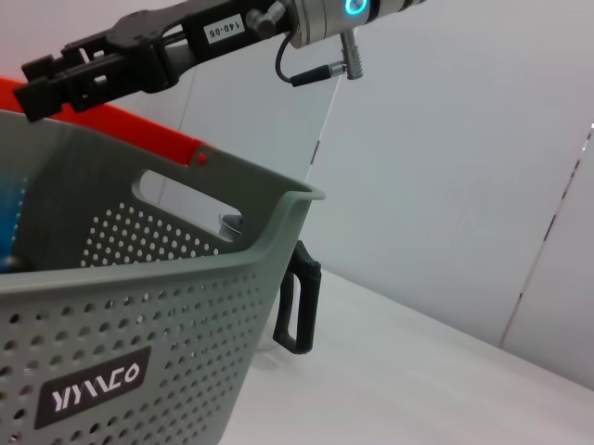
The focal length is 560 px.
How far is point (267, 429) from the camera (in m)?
0.444
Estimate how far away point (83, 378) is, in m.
0.234
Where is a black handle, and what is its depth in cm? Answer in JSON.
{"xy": [302, 268], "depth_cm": 53.5}
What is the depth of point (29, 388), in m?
0.212
